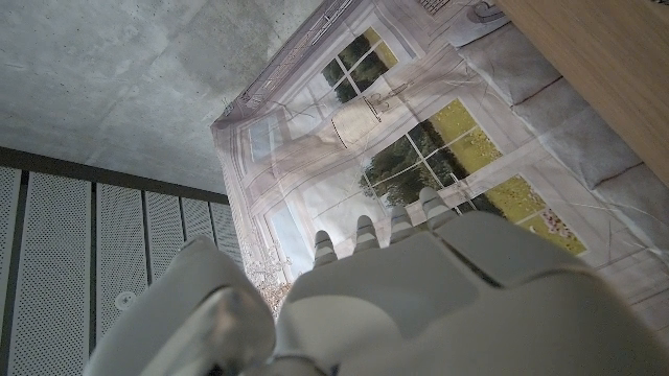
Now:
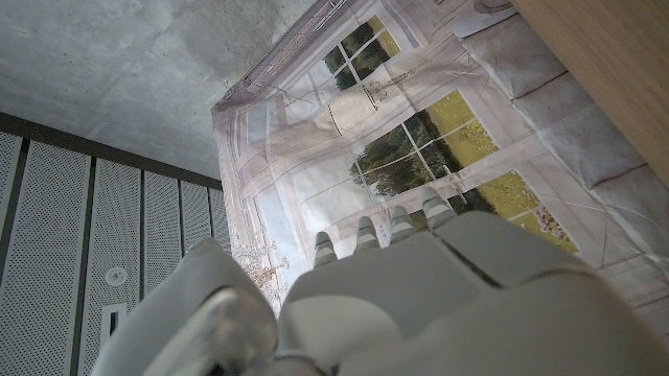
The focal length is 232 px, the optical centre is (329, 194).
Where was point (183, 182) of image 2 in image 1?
[184, 198]
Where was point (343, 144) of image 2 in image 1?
[349, 157]
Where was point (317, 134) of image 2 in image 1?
[322, 148]
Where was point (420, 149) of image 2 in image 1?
[426, 159]
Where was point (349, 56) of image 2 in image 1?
[348, 69]
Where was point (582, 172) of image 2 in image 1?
[583, 173]
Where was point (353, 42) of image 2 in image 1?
[351, 54]
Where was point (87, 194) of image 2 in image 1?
[90, 221]
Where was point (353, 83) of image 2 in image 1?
[354, 95]
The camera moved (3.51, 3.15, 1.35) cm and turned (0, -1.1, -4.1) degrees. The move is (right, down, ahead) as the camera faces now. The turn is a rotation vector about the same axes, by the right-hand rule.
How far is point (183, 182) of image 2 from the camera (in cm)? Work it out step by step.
Match in image 1: (184, 198)
Lens distortion: small
With the camera's turn undone = (184, 198) rotated by (0, 1.1, 4.1) degrees = (190, 188)
Shift in x = 190 - 183 = 7 px, too small to triangulate
Depth ≈ 142.6 cm
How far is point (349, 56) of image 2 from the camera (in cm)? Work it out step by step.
Match in image 1: (348, 69)
Lens distortion: small, but non-square pixels can throw off triangulation
Depth ≈ 68.6 cm
